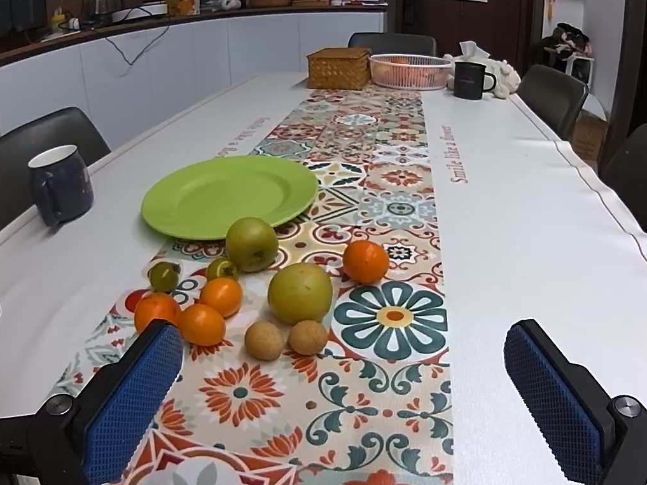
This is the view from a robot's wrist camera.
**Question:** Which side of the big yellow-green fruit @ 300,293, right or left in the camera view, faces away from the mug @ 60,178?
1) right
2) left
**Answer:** 1) right

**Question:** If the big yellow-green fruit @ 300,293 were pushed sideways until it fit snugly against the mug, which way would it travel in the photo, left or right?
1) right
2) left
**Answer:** 2) left

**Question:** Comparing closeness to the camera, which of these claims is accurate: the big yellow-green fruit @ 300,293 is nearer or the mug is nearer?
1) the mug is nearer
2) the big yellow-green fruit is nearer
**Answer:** 2) the big yellow-green fruit is nearer

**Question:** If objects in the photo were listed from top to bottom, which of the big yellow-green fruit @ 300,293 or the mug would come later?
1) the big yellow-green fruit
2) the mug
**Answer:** 1) the big yellow-green fruit

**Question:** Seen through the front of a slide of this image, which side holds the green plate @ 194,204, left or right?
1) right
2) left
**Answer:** 2) left

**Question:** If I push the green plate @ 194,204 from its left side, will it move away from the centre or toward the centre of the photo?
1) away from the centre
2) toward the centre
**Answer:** 2) toward the centre

